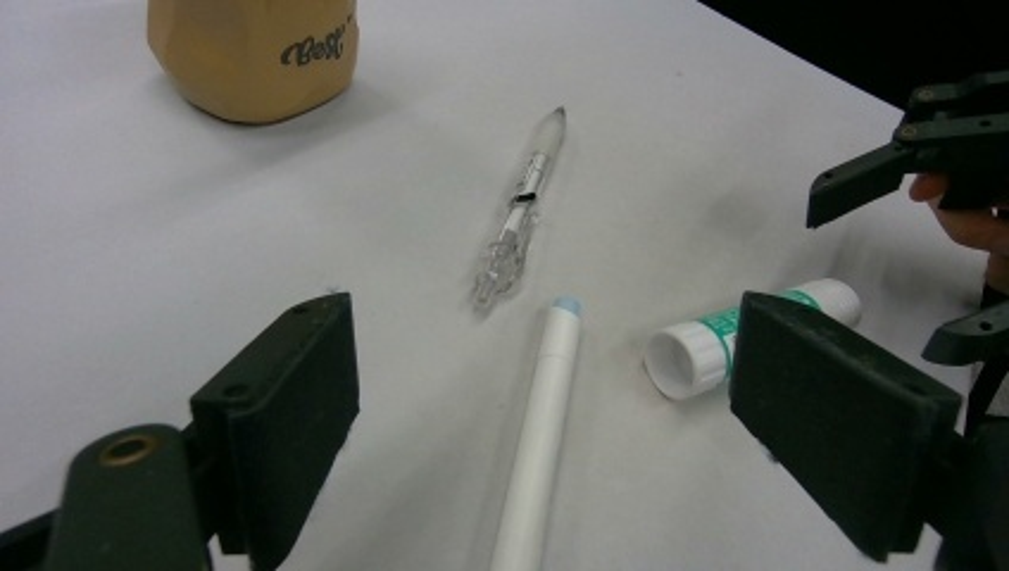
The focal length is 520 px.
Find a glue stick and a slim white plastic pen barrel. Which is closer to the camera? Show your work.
Glue stick: at (691, 350), depth ≈ 17.3 cm
Slim white plastic pen barrel: at (534, 469), depth ≈ 14.9 cm
Comparison: 14.9 < 17.3
Closer: slim white plastic pen barrel
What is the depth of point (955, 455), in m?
0.062
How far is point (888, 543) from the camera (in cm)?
6.6
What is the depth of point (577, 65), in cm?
33.7
